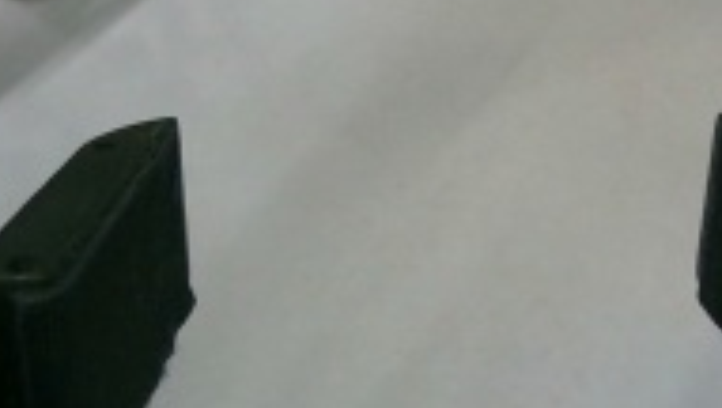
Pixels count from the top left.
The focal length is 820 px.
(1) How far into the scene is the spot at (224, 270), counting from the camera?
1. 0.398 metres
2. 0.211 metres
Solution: 2. 0.211 metres
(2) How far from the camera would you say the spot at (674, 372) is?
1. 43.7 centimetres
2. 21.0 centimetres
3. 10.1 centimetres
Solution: 2. 21.0 centimetres
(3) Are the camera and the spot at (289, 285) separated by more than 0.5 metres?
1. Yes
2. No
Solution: 2. No
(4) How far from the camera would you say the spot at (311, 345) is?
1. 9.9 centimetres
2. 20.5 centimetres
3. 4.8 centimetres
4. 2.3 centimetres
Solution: 2. 20.5 centimetres
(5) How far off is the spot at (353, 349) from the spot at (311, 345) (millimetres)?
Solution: 10 millimetres
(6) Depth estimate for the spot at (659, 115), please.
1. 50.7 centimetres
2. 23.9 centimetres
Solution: 2. 23.9 centimetres
